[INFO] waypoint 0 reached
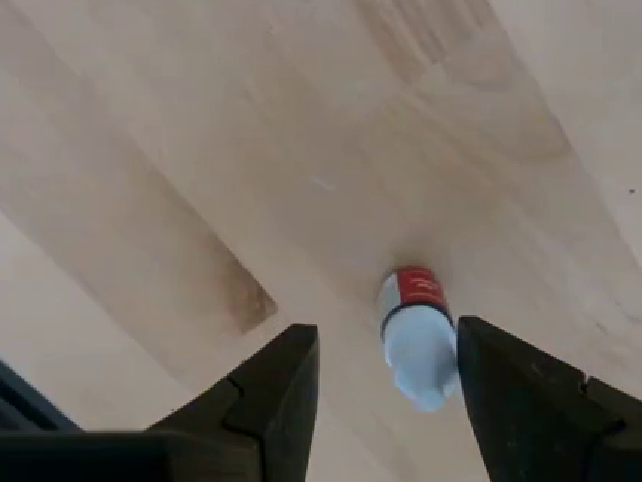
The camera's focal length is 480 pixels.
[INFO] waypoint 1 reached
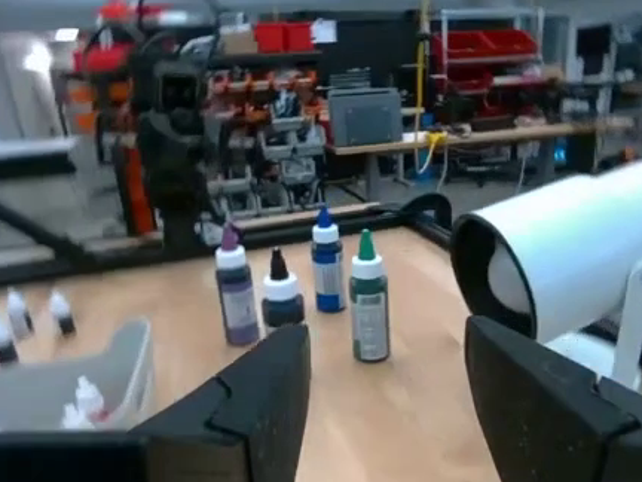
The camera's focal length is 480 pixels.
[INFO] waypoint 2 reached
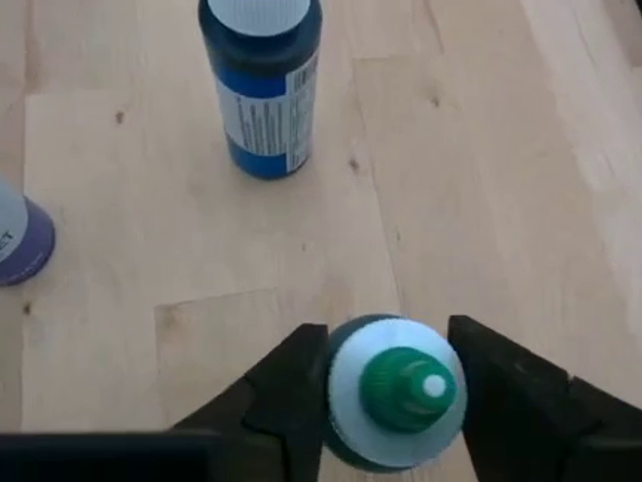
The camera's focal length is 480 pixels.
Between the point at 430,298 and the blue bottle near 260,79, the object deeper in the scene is the point at 430,298.
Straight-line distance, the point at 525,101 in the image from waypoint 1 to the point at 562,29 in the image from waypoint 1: 124.1 cm.
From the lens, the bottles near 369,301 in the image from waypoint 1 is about 41.4 cm away.
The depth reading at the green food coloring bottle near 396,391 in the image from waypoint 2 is 7.7 cm.
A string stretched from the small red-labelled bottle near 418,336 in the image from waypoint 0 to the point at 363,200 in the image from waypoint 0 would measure 4.1 cm.
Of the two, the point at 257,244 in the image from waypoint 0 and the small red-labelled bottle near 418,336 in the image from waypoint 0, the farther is the point at 257,244 in the image from waypoint 0.
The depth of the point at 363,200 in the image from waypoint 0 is 12.9 cm.
